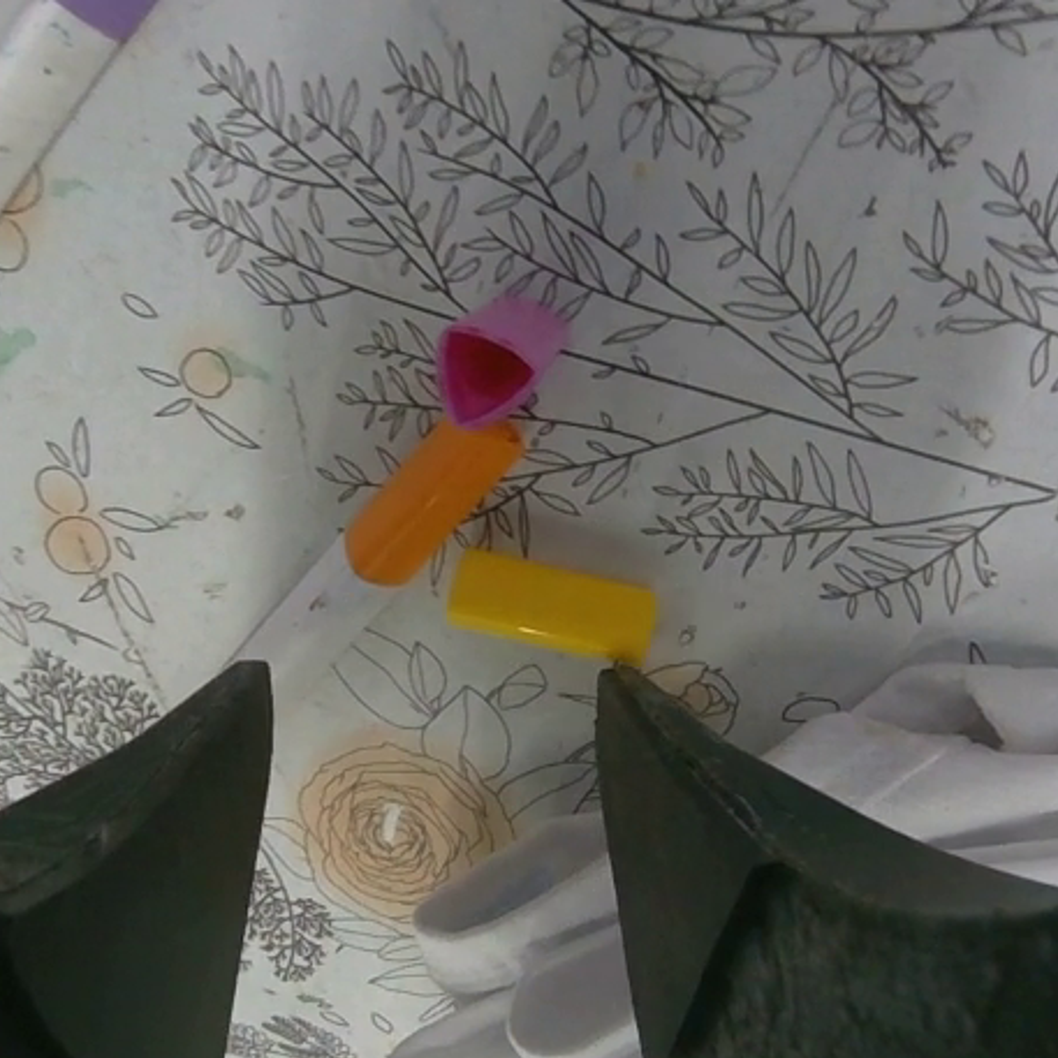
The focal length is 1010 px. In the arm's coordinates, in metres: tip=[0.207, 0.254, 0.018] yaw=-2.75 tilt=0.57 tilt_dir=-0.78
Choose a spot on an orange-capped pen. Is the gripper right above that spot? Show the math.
Orange-capped pen: at (459, 464)
Where the gripper would land: (458, 636)
Error right in the image ≈ 0.002 m
Error up in the image ≈ 0.032 m
Image right, in the arm's axes = (cos(yaw), sin(yaw)) = (cos(-2.75), sin(-2.75)) = (-0.924, -0.382)
Image up, in the arm's axes = (-sin(yaw), cos(yaw)) = (0.382, -0.924)
Move = error right × image right + error up × image up = 0.002 × (-0.924, -0.382) + 0.032 × (0.382, -0.924) = (0.010, -0.030) m
Goal = tip + move = (0.207, 0.254) + (0.010, -0.030) = (0.217, 0.224) m
Distance to move = √(0.010² + (-0.030)²) = 0.032 m
Lined up (within 0.02 m)? 0.032 ≥ 0.02, so no
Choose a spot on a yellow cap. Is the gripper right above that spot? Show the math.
Yellow cap: at (568, 612)
Where the gripper would land: (458, 636)
Error right in the image ≈ 0.019 m
Error up in the image ≈ 0.009 m
Image right, in the arm's axes = (cos(yaw), sin(yaw)) = (cos(-2.75), sin(-2.75)) = (-0.924, -0.382)
Image up, in the arm's axes = (-sin(yaw), cos(yaw)) = (0.382, -0.924)
Move = error right × image right + error up × image up = 0.019 × (-0.924, -0.382) + 0.009 × (0.382, -0.924) = (-0.014, -0.016) m
Goal = tip + move = (0.207, 0.254) + (-0.014, -0.016) = (0.193, 0.238) m
Distance to move = √((-0.014)² + (-0.016)²) = 0.021 m
Lined up (within 0.02 m)? 0.021 ≥ 0.02, so no
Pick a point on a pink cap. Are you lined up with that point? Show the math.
Pink cap: at (498, 346)
Where the gripper would land: (458, 636)
Error right in the image ≈ 0.012 m
Error up in the image ≈ 0.051 m
Image right, in the arm's axes = (cos(yaw), sin(yaw)) = (cos(-2.75), sin(-2.75)) = (-0.924, -0.382)
Image up, in the arm's axes = (-sin(yaw), cos(yaw)) = (0.382, -0.924)
Move = error right × image right + error up × image up = 0.012 × (-0.924, -0.382) + 0.051 × (0.382, -0.924) = (0.008, -0.052) m
Goal = tip + move = (0.207, 0.254) + (0.008, -0.052) = (0.215, 0.202) m
Distance to move = √(0.008² + (-0.052)²) = 0.053 m
Lined up (within 0.02 m)? 0.053 ≥ 0.02, so no
